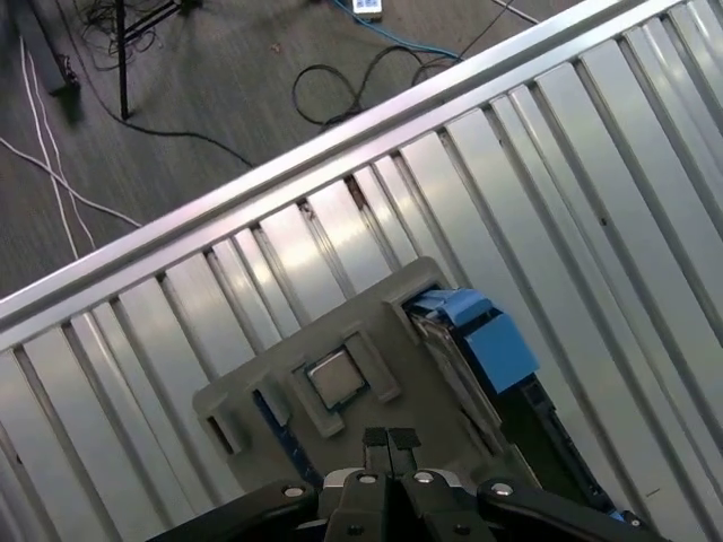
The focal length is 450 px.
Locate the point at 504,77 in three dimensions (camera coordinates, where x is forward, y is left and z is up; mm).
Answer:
(345, -113, 154)

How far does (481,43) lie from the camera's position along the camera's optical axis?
3.962 ft

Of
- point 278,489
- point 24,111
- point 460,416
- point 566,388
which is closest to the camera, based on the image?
point 278,489

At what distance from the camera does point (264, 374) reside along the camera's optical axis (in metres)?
0.324

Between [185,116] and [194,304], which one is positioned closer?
[194,304]

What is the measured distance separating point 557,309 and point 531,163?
0.115 m

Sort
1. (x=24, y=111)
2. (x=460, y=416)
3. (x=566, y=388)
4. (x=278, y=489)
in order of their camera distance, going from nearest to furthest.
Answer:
(x=278, y=489) → (x=460, y=416) → (x=566, y=388) → (x=24, y=111)

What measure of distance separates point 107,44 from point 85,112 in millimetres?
189

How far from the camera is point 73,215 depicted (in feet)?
3.871

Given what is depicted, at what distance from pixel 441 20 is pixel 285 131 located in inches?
20.52

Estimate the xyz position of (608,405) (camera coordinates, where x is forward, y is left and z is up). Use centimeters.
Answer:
(34.0, -19.1, -9.9)

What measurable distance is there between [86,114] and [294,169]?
1133 millimetres

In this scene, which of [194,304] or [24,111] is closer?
[194,304]

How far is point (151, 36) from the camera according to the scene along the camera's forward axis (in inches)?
46.83

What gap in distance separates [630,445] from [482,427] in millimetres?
168

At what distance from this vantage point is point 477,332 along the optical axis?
0.587 feet

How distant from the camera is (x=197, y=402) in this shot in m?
0.328

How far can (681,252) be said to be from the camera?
0.346 m

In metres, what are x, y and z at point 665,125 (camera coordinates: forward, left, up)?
(0.347, -0.241, 0.118)

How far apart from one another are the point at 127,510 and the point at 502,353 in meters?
0.312

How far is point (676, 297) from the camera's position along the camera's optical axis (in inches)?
13.50

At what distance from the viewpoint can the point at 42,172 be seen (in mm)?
1179

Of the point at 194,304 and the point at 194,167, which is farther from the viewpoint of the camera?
the point at 194,167
